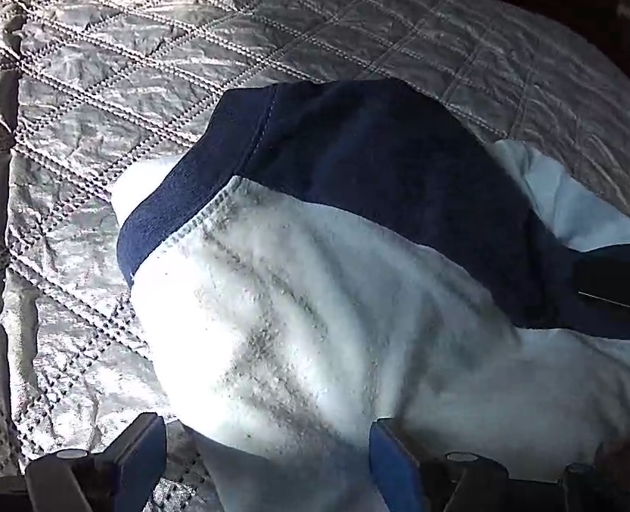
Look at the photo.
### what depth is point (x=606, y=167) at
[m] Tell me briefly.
I'd estimate 0.368 m.

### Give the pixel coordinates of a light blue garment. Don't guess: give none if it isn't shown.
(x=346, y=319)

